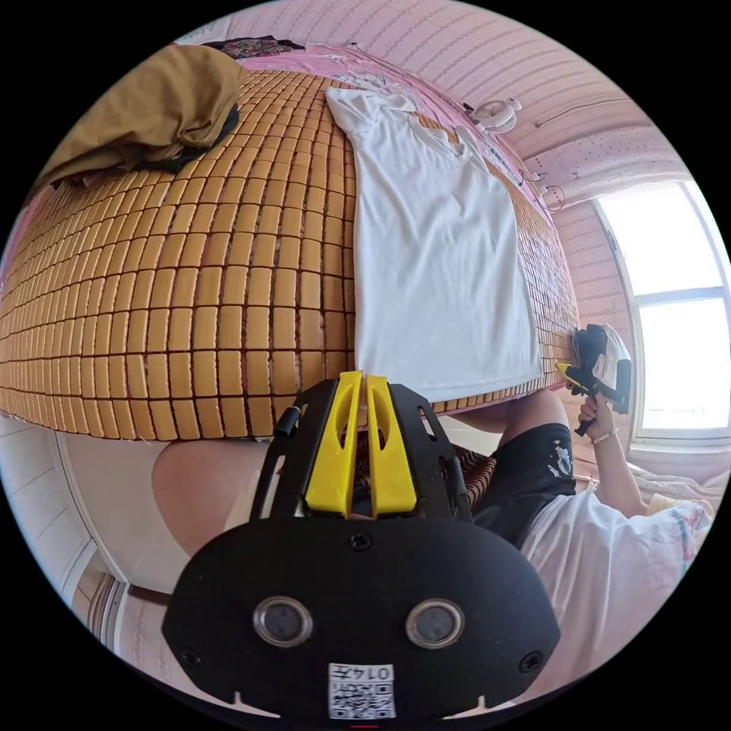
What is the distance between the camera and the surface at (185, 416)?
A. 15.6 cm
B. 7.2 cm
A. 15.6 cm
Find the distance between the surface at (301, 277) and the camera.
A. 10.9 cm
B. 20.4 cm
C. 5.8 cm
B. 20.4 cm
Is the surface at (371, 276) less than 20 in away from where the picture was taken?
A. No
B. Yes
B. Yes
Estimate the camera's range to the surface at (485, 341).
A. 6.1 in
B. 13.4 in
B. 13.4 in
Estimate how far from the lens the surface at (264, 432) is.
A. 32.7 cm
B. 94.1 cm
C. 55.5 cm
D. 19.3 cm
D. 19.3 cm
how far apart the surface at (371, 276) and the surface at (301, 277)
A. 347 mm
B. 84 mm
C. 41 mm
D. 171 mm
B. 84 mm
